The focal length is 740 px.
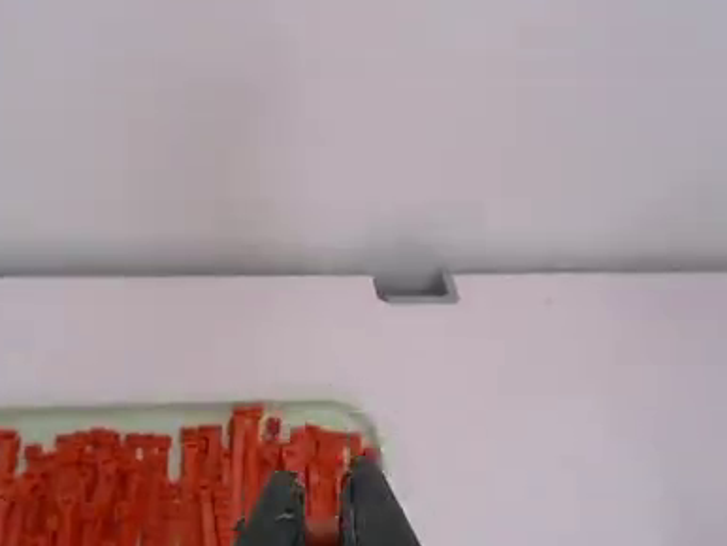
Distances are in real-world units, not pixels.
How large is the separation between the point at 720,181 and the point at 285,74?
38.0 centimetres

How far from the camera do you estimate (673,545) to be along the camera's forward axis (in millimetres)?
465

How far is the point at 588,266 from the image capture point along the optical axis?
0.66m

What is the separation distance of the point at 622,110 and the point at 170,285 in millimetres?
361

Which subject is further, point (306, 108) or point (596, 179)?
point (596, 179)

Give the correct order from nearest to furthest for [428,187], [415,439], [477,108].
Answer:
[415,439]
[477,108]
[428,187]

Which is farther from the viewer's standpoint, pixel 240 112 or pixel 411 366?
pixel 411 366

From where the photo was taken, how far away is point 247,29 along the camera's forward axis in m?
0.45

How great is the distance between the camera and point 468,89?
1.675ft

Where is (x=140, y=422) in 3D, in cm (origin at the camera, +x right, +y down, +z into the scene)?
(-13.8, 9.2, 45.1)

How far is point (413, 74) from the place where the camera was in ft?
1.62

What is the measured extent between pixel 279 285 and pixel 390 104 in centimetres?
16.3

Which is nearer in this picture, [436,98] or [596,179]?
[436,98]

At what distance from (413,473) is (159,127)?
28.0cm

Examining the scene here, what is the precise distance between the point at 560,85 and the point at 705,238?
238 millimetres

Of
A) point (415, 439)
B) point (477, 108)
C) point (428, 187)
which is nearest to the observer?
point (415, 439)

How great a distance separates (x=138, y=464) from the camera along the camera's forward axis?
42.7 centimetres

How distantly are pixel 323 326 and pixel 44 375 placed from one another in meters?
0.19

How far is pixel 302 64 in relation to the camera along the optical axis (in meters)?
0.47

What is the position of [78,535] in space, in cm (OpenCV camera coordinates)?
(-15.2, 14.0, 38.8)

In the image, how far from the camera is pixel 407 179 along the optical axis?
0.56m

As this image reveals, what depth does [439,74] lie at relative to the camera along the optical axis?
1.635 ft

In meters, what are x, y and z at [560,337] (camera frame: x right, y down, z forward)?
(0.151, 0.049, 0.579)
